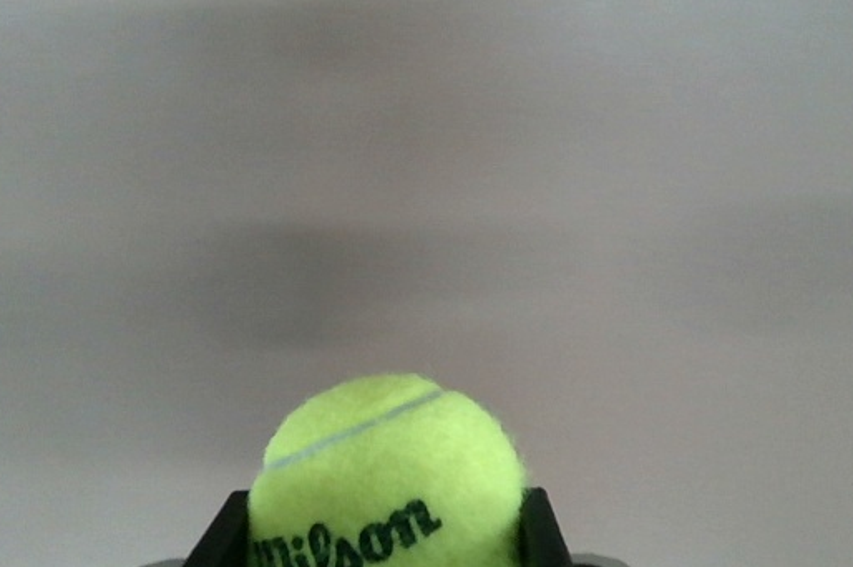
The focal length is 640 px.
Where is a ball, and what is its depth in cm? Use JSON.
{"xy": [390, 481], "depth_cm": 13.1}
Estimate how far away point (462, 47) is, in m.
0.28
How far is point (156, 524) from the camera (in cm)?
42.3
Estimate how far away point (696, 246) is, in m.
0.31
